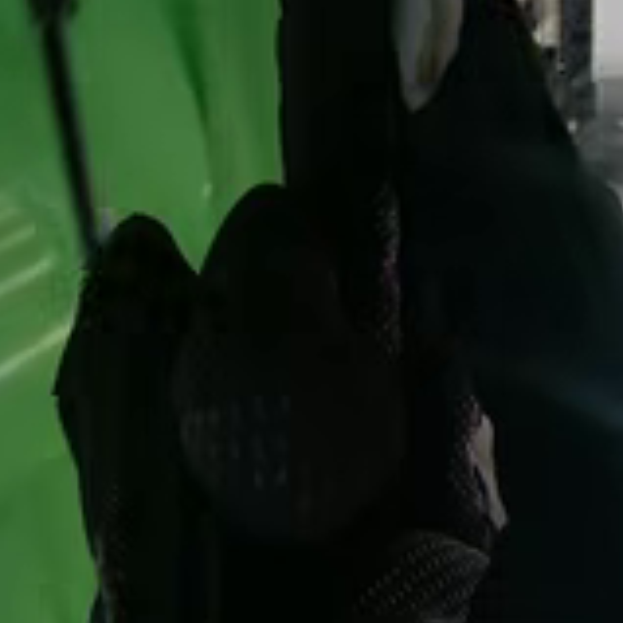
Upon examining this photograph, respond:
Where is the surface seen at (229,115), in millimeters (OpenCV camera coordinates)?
(-252, -337, 1327)

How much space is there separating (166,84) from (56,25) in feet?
3.204

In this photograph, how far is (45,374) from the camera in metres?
1.085

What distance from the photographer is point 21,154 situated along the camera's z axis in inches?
40.00

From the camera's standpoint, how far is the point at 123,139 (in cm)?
116.3

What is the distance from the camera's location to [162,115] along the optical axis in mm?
1222

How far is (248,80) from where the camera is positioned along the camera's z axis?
1.365 m

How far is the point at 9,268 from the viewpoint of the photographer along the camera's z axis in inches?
39.94

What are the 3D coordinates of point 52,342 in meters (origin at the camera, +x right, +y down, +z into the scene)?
(-0.656, 0.045, 1.095)

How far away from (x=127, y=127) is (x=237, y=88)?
337mm

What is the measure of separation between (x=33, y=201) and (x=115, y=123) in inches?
9.03

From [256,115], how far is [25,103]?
25.22 inches

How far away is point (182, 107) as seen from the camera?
4.125ft

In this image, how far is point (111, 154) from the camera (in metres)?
1.147

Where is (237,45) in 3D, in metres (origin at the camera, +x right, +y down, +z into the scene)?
(-0.229, -0.460, 1.325)

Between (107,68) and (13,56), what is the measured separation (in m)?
0.211

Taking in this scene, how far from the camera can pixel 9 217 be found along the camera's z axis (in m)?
1.008
